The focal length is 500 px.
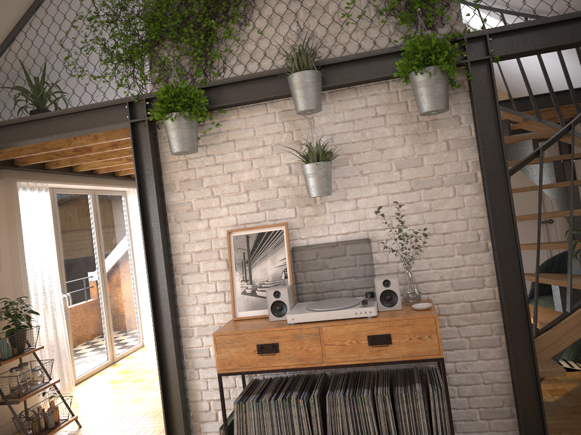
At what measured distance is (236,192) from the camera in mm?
3358

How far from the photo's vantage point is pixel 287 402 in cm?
282

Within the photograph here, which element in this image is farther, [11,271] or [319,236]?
[11,271]

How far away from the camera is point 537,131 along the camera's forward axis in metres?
4.96

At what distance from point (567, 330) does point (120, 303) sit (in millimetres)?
5496

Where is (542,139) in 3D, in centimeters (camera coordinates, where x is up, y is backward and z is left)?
(52, -461, -231)

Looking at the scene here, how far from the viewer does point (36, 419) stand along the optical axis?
154 inches

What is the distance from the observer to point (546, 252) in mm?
7337

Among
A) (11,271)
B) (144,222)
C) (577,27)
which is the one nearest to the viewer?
(577,27)

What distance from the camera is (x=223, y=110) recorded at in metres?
3.33

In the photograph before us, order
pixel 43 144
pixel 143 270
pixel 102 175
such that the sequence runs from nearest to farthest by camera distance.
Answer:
pixel 43 144 → pixel 102 175 → pixel 143 270

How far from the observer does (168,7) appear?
3.38m

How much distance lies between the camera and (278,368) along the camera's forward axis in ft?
9.24

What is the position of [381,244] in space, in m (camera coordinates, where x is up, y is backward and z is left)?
(-0.30, -3.17, -0.57)

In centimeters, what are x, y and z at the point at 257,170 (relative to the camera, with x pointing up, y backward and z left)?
(17, -333, 22)

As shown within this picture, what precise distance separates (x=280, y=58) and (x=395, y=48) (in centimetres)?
75

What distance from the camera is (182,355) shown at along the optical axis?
342 centimetres

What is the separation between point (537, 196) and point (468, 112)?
5018 millimetres

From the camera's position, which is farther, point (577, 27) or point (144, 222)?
point (144, 222)

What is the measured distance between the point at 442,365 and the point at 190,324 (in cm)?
166

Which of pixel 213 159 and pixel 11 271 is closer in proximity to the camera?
pixel 213 159

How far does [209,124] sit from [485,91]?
5.82ft

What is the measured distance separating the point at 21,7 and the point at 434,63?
290 cm
